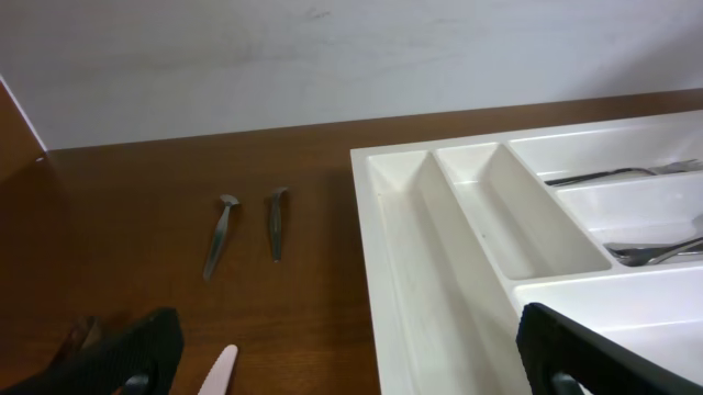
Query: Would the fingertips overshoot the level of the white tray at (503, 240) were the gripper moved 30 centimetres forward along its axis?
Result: yes
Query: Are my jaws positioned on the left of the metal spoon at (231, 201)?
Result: no
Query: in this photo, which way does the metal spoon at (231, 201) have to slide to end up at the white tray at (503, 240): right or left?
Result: right
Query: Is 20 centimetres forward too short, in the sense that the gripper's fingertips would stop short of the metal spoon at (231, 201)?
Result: yes
